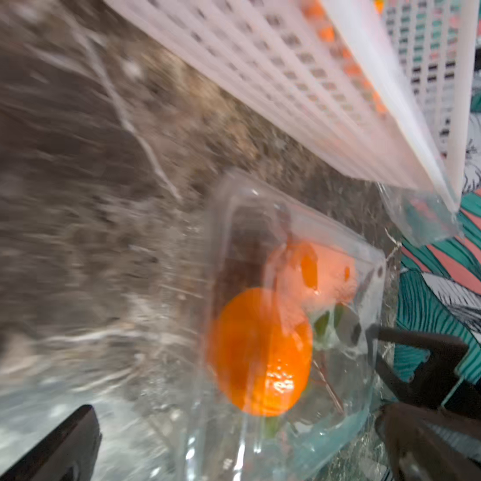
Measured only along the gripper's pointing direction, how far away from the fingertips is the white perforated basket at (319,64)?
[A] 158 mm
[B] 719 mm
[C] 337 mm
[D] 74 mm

[D]

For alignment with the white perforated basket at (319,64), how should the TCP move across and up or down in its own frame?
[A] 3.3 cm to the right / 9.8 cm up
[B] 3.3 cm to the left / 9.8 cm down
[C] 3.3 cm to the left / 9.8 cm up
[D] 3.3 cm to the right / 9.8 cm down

[A]

